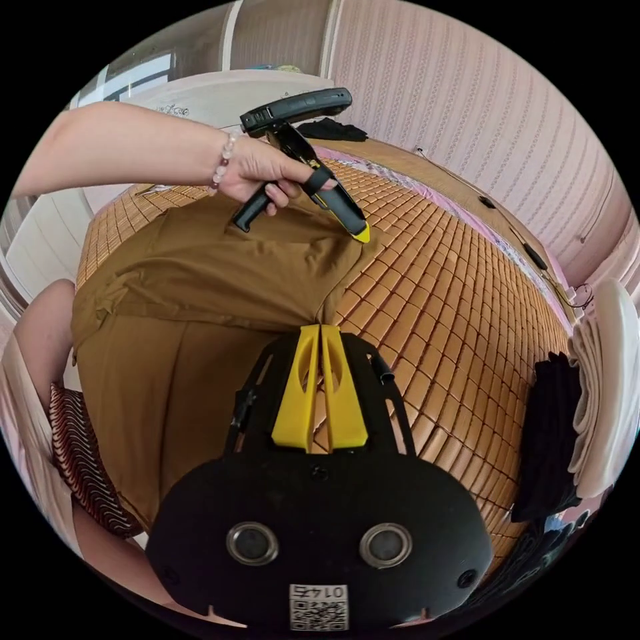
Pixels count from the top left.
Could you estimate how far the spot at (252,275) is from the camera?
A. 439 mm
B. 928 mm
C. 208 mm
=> C
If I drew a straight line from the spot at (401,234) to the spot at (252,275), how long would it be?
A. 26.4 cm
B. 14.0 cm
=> A
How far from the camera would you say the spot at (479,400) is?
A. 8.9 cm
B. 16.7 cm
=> B
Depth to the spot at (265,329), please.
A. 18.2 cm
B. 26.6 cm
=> A
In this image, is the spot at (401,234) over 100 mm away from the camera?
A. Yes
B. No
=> A
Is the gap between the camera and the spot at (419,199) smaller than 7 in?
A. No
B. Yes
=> A
